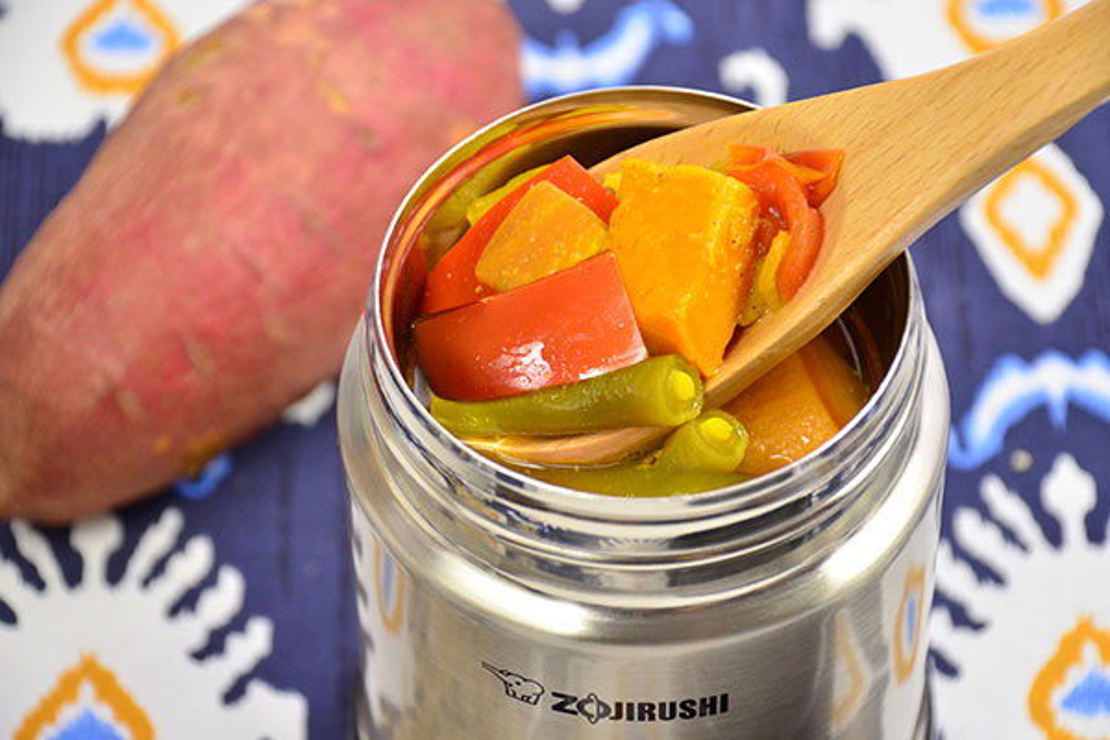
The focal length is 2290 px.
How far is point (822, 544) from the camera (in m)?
0.330
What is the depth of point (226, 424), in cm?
46.2
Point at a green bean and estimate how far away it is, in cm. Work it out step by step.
Position in the image: (585, 404)
Edge pixels: (441, 422), (700, 387)
Span in the image = √((700 − 441)² + (422 − 387)²) = 261 px
True span ≈ 3.7 cm
Depth = focal length × true span / span in the image = 2290 × 3.7 / 261 = 32.5 cm
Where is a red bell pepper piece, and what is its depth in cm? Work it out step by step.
Position in the image: (531, 335)
Edge pixels: (420, 365), (631, 308)
Span in the image = √((631 − 420)² + (365 − 308)²) = 219 px
True span ≈ 3.2 cm
Depth = focal length × true span / span in the image = 2290 × 3.2 / 219 = 33.5 cm
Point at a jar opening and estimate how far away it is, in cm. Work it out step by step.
Position in the image: (594, 145)
Edge pixels: (413, 189), (868, 452)
Span in the image = √((868 − 413)² + (452 − 189)²) = 526 px
True span ≈ 8.1 cm
Depth = focal length × true span / span in the image = 2290 × 8.1 / 526 = 35.3 cm
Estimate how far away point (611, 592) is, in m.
0.324
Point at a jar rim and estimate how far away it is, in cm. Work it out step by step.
Position in the image: (633, 509)
Edge pixels: (367, 326), (861, 459)
Span in the image = √((861 − 367)² + (459 − 326)²) = 512 px
True span ≈ 6.9 cm
Depth = focal length × true span / span in the image = 2290 × 6.9 / 512 = 30.9 cm
